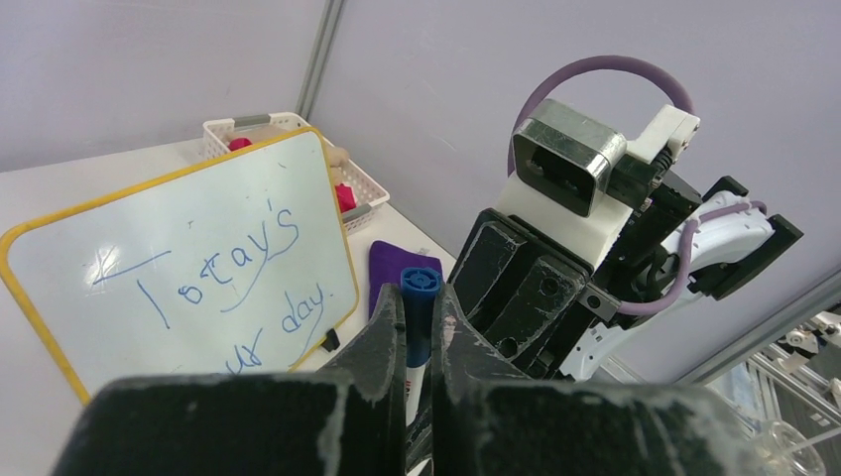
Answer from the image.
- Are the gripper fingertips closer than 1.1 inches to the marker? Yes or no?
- yes
